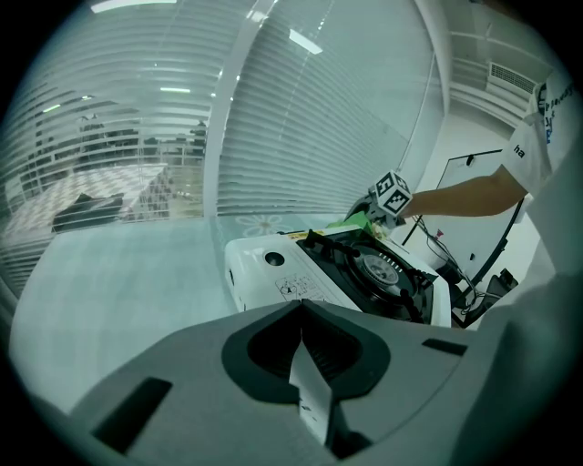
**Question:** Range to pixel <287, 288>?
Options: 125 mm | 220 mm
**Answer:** 125 mm

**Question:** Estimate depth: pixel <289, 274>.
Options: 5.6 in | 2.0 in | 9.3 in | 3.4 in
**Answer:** 5.6 in

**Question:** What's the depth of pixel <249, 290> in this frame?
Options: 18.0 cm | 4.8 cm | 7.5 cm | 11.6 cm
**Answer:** 11.6 cm

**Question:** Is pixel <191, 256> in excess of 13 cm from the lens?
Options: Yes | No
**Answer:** Yes

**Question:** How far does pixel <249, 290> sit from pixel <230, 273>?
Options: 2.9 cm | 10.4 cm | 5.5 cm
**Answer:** 5.5 cm

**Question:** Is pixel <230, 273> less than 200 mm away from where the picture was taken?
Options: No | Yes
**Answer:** Yes

